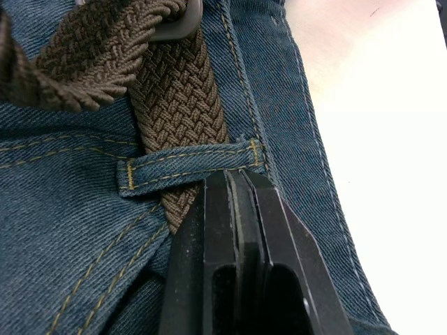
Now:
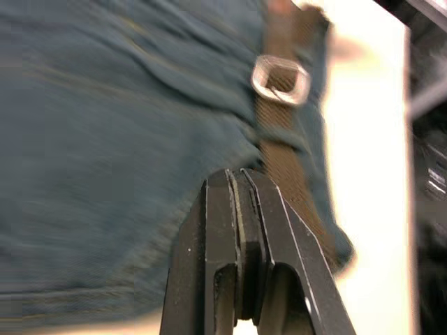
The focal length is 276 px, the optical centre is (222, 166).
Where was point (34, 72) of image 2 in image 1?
out of view
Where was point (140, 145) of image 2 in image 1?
out of view
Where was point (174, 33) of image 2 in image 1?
out of view
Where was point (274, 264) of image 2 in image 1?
on the gripper
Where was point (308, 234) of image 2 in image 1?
on the gripper
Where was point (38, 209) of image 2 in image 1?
out of view
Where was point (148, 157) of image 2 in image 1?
out of view
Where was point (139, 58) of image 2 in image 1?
out of view
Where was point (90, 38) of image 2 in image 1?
out of view
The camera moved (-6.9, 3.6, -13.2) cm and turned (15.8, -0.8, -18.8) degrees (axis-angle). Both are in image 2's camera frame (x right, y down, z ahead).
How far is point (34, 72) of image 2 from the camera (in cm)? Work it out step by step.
Match in image 1: out of view, so can't triangulate
Depth ~ 19.0 cm
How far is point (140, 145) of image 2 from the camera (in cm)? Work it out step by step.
Match in image 1: out of view, so can't triangulate
Depth ~ 18.9 cm
